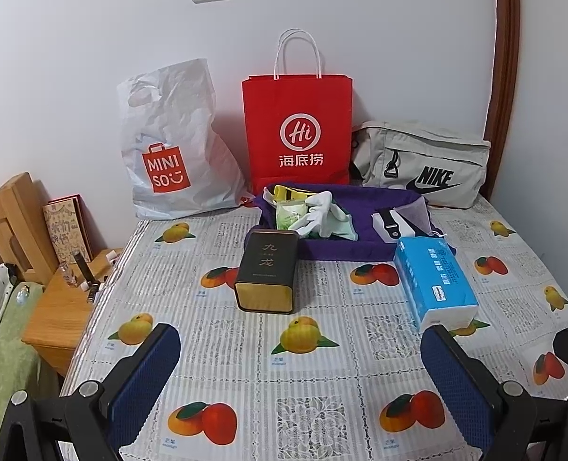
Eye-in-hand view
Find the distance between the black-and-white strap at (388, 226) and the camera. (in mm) 511 millimetres
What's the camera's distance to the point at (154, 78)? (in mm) 414 millimetres
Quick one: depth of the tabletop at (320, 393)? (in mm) 300 millimetres
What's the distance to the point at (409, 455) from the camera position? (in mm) 221 millimetres
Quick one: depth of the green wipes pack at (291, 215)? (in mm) 526 millimetres
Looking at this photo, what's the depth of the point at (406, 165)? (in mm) 597 millimetres
